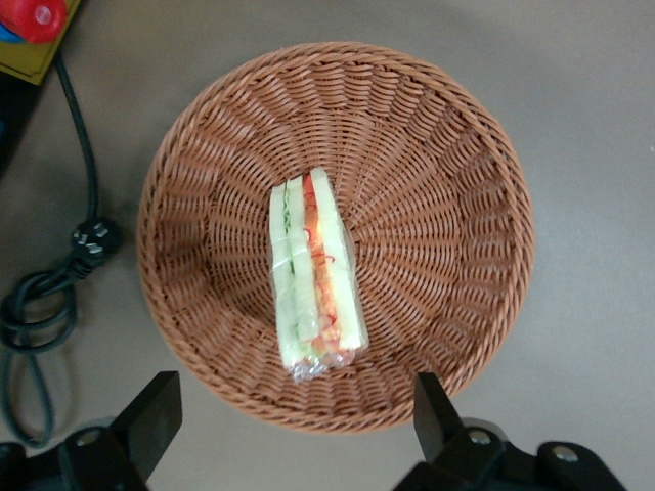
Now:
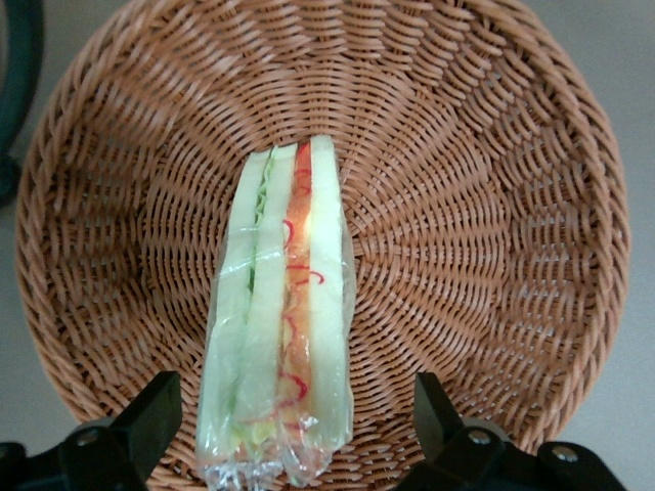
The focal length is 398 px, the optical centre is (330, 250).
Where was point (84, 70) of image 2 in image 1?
[163, 159]
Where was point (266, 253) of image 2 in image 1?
[297, 250]
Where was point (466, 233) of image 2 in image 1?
[427, 212]
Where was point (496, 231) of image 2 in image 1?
[449, 206]
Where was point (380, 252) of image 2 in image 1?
[370, 236]
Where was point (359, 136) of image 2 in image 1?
[342, 161]
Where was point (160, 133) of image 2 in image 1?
[209, 185]
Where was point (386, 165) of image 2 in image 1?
[363, 177]
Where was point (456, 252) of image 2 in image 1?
[423, 226]
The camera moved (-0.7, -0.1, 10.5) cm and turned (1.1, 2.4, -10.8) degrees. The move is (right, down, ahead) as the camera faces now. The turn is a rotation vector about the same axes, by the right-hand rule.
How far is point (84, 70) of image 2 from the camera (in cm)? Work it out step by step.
In image 1: (163, 159)
Lens distortion: small
Corrected for the turn = (163, 159) rotated by (-1.1, -2.4, 10.8) degrees = (164, 134)
Parallax in x = 164 − 84 = 80 px
Pixels from centre = 164 − 330 = -166 px
Depth = (focal length × move right − pixels from centre × move ahead) / parallax = (398 × (-0.7) − (-166) × 10.5) / 80 = (-278.6 − (-1743)) / 80 = 1464.4 / 80 = 18.3 cm
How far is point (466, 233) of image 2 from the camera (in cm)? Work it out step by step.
In image 1: (427, 212)
Lens distortion: small
Corrected for the turn = (427, 212) rotated by (-1.1, -2.4, 10.8) degrees = (414, 237)
Parallax in x = 414 − 466 = -52 px
Pixels from centre = 414 − 330 = 84 px
Depth = (focal length × move right − pixels from centre × move ahead) / parallax = (398 × (-0.7) − 84 × 10.5) / (-52) = (-278.6 − 882) / (-52) = -1160.6 / (-52) = 22.3 cm
